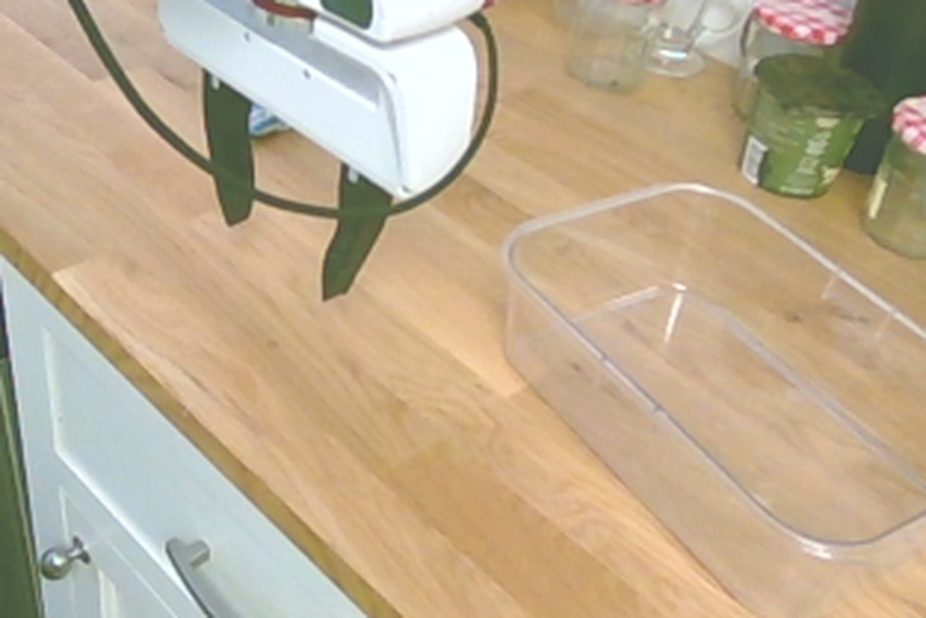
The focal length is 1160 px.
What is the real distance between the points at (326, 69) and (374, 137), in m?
0.041
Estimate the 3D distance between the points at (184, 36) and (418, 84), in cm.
17.4
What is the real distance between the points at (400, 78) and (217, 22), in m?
0.138
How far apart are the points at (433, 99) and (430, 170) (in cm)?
3.5
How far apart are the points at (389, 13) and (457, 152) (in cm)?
8.3
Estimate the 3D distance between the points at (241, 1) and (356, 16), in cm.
10.4
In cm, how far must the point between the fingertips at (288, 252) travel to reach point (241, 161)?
5.8
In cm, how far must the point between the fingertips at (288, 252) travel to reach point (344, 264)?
6.0
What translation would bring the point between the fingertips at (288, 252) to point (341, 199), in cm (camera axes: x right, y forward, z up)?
3.3, -7.2, 2.5
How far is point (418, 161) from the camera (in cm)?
52.3
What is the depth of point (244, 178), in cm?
65.9
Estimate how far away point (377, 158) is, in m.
0.543
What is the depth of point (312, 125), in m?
0.569
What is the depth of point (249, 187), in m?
0.667
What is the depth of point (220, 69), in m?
0.607
